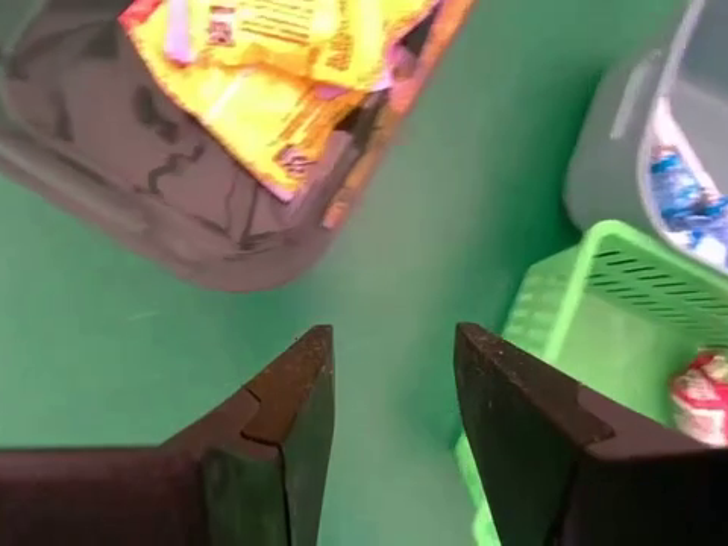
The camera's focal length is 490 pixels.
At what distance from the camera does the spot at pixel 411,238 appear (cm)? ~20.5 centimeters
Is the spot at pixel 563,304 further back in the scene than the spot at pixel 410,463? no
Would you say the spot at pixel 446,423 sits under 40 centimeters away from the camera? yes
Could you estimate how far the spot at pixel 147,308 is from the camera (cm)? ~18.6 centimeters
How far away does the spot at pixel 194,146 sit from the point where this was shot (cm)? ~18.6 centimeters
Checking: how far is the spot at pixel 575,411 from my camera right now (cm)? ~7.1 centimeters
